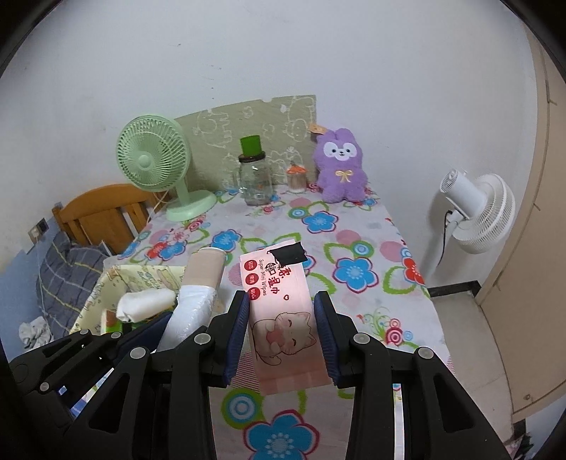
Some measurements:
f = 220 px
The z-distance from the camera to the wooden chair located at (x=103, y=212) is 29.9 in.
The z-distance from the camera to pixel (x=169, y=128) is 15.8 in.
The z-distance from the camera to pixel (x=111, y=348) is 3.4 in.
The z-distance from the camera to the roll located at (x=198, y=287) is 5.4 in.
